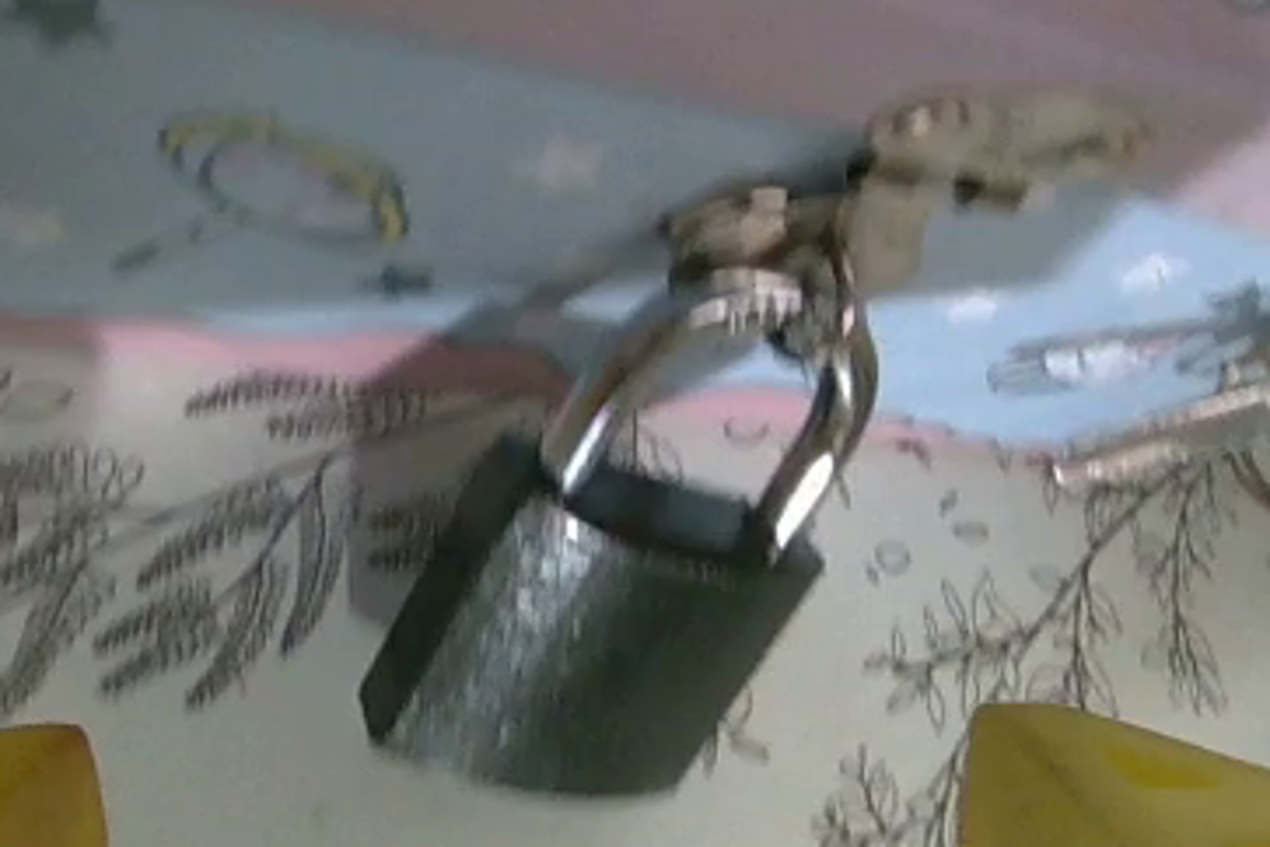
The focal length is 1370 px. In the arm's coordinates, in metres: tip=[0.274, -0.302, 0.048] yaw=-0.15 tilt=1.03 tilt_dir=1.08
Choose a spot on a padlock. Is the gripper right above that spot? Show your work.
Padlock: pixel (600, 607)
Going straight down, the gripper lands at: (356, 830)
Offset right in the picture ≈ 0.011 m
Offset up in the picture ≈ 0.015 m
Picture right, in the arm's axes = (cos(yaw), sin(yaw)) = (cos(-0.15), sin(-0.15)) = (0.989, -0.149)
Picture up, in the arm's axes = (-sin(yaw), cos(yaw)) = (0.149, 0.989)
Move = offset right * picture right + offset up * picture up = 0.011 * (0.989, -0.149) + 0.015 * (0.149, 0.989) = (0.013, 0.013) m
Target = tip + move = (0.274, -0.302) + (0.013, 0.013) = (0.287, -0.289) m
Length of the move = sqrt(0.013^2 + 0.013^2) = 0.018 m
Lined up (within 0.02 m)? 0.018 < 0.02, so yes
